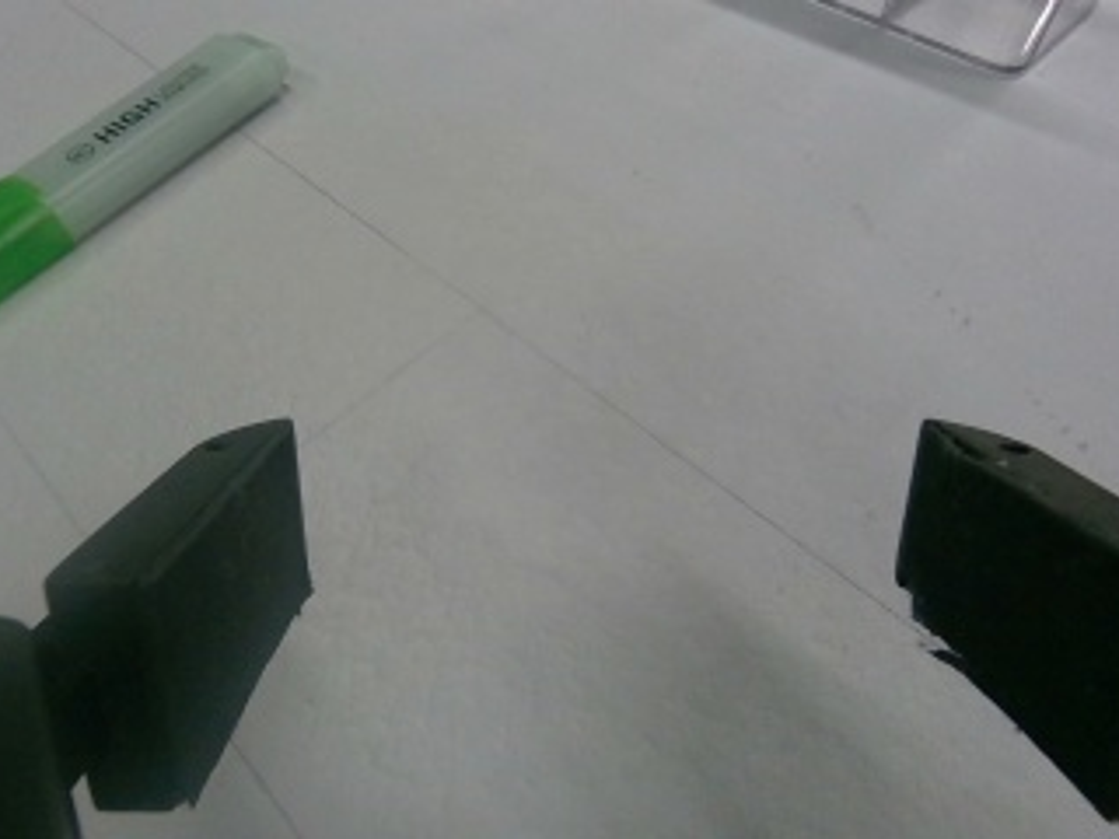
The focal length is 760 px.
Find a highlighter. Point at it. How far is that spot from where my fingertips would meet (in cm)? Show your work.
Where the fingertips would meet: pixel (593, 463), depth ≈ 11.2 cm
Highlighter: pixel (71, 180), depth ≈ 18.7 cm
Forward = object depth − fingertip depth = 18.7 − 11.2 = 7.5 cm
Right of the fingertips ≈ -12.4 cm
Down from the fingertips ≈ -6.6 cm
Total distance = √(forward² + right² + down²) = √(7.5² + (-12.4)² + (-6.6)²) = 15.9 cm
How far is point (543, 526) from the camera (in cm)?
14.5
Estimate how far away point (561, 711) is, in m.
0.126
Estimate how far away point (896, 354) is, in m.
0.165
